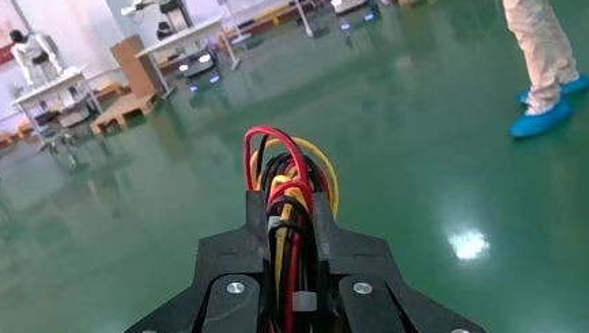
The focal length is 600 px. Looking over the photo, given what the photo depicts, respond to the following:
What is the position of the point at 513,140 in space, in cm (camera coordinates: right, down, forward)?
(102.3, -11.6, 289.4)

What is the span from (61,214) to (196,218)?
5.638ft

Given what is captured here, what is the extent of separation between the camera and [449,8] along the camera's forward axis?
580.5 centimetres

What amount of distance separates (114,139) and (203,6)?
7.379 feet

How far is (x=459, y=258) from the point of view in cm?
219.5

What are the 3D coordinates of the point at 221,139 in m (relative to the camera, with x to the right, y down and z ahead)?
(-0.608, -0.216, 4.826)

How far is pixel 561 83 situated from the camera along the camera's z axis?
117.06 inches

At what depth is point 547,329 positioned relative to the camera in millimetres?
1733

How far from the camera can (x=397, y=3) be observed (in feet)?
22.747

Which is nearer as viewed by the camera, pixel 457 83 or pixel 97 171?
pixel 457 83

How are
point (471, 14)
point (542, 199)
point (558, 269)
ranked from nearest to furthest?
point (558, 269) < point (542, 199) < point (471, 14)

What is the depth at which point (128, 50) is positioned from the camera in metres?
6.980

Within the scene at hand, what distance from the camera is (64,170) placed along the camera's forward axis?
19.725 ft

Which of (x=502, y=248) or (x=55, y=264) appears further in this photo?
(x=55, y=264)

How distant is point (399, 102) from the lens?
397.5 cm

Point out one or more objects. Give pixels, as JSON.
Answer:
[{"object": "wires", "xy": [295, 282]}]

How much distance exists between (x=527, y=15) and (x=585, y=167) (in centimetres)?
77.0

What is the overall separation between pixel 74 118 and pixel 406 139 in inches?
220.38
